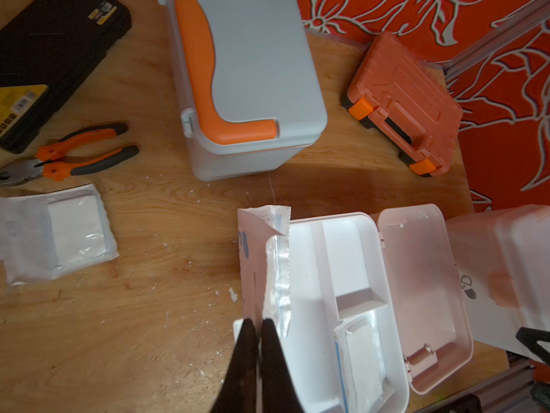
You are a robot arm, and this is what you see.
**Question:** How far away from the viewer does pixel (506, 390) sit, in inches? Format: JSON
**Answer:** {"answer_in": 21.5}

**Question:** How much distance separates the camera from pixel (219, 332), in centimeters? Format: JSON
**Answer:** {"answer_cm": 32.9}

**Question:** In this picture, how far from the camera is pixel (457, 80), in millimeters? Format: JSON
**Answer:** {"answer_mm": 701}

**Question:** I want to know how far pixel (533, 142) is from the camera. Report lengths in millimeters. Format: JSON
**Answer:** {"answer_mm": 572}

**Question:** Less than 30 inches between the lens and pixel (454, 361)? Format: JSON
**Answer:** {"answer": true}

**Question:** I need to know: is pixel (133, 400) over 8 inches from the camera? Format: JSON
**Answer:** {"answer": true}

